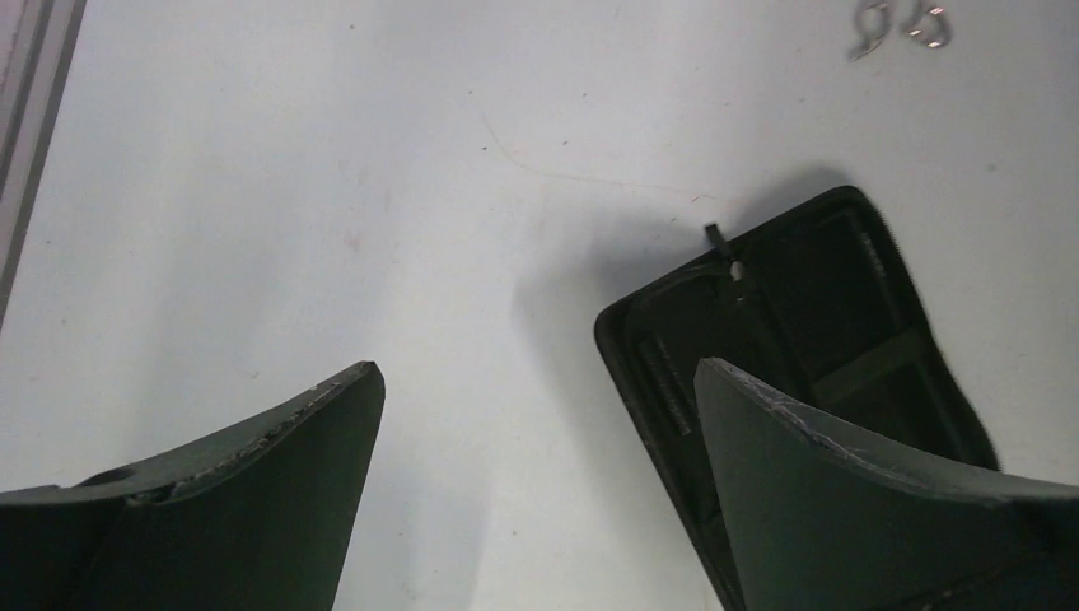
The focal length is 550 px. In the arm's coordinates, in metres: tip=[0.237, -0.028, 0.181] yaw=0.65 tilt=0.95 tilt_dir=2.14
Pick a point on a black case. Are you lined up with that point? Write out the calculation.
Black case: pixel (792, 304)
Spot straight below the gripper: (509, 362)
Offset right in the image ≈ 0.173 m
Offset up in the image ≈ 0.034 m
Image right, in the arm's axes = (cos(yaw), sin(yaw)) = (cos(0.65), sin(0.65)) = (0.796, 0.605)
Image up, in the arm's axes = (-sin(yaw), cos(yaw)) = (-0.605, 0.796)
Move = offset right × image right + offset up × image up = 0.173 × (0.796, 0.605) + 0.034 × (-0.605, 0.796) = (0.117, 0.132) m
New position = tip + move = (0.237, -0.028) + (0.117, 0.132) = (0.354, 0.104) m
Distance to move = √(0.117² + 0.132²) = 0.176 m
Lined up (within 0.02 m)? 0.176 ≥ 0.02, so no
